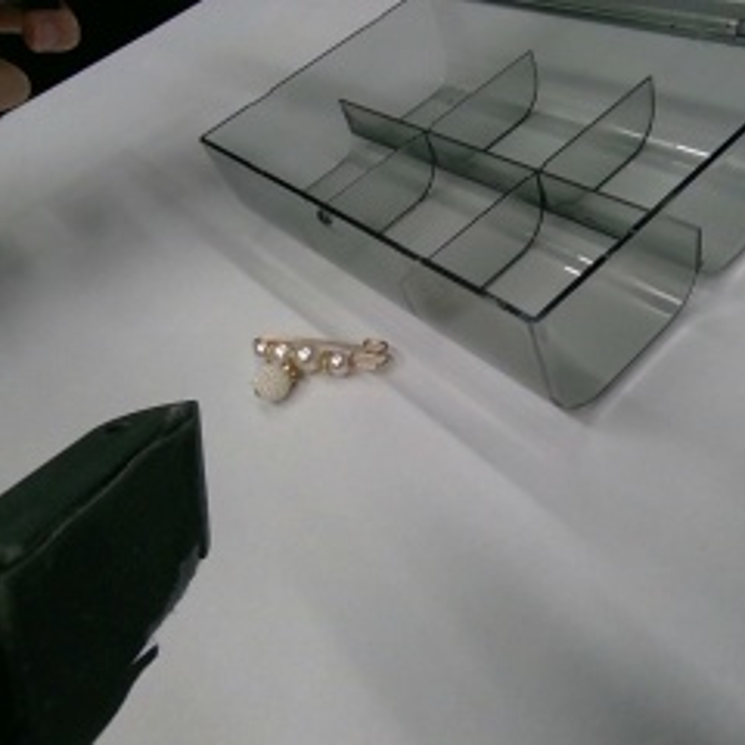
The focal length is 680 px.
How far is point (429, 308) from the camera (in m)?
0.207
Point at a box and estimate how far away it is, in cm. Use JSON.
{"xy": [547, 197], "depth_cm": 22.0}
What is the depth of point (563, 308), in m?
0.154
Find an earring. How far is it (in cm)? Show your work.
Location: (293, 358)
Edge pixels: (259, 370), (374, 370)
Span in pixels = 374 − 259 = 115 px
Actual span ≈ 3.9 cm
Distance = focal length × actual span / span in pixels = 680 × 3.9 / 115 = 23.1 cm
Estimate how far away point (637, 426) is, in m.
0.178
